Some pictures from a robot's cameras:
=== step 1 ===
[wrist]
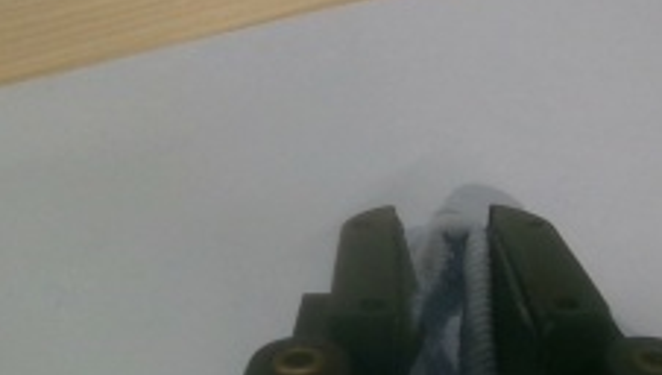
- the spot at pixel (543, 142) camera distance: 22.9 cm.
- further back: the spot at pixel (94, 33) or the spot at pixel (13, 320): The spot at pixel (94, 33).
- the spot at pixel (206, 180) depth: 20.2 cm.
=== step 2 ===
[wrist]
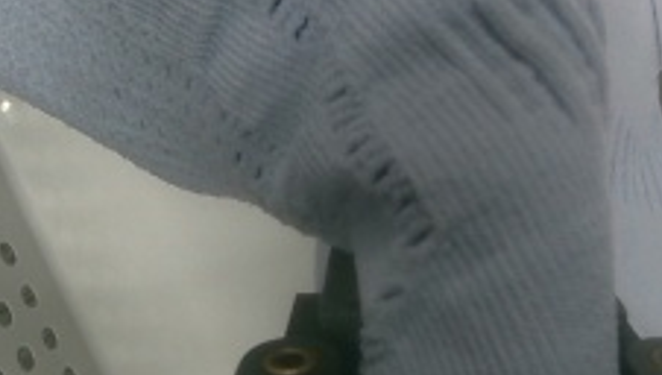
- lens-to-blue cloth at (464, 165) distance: 7.1 cm.
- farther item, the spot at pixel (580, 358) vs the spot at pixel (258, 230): The spot at pixel (258, 230).
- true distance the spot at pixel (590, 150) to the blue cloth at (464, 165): 1.6 cm.
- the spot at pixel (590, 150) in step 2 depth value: 7.3 cm.
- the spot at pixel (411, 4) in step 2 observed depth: 7.3 cm.
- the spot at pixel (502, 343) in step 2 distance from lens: 6.9 cm.
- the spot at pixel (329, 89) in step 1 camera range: 22.2 cm.
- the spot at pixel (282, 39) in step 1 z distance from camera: 22.7 cm.
